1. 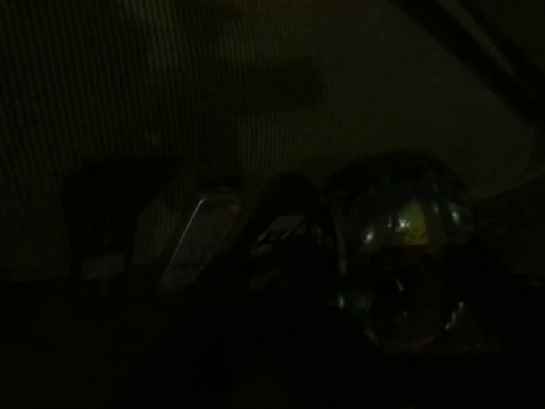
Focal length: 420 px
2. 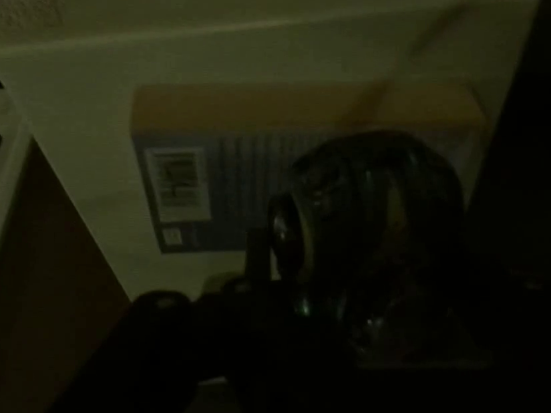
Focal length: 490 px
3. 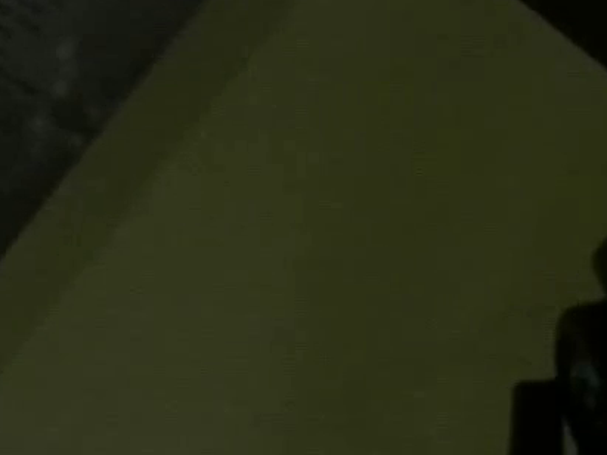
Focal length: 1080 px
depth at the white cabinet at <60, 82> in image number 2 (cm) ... 25
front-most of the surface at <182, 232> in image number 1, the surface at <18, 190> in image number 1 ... surface at <18, 190> in image number 1
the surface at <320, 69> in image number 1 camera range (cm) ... 36
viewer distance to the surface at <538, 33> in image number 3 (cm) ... 38
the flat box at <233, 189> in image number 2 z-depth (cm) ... 26
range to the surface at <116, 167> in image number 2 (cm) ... 29
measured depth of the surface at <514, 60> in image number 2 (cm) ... 25
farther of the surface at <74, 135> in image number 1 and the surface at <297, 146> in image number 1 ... surface at <297, 146> in image number 1
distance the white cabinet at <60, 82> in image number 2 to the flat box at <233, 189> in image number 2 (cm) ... 10
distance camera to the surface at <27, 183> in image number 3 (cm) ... 32
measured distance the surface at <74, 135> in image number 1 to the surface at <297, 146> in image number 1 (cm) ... 20
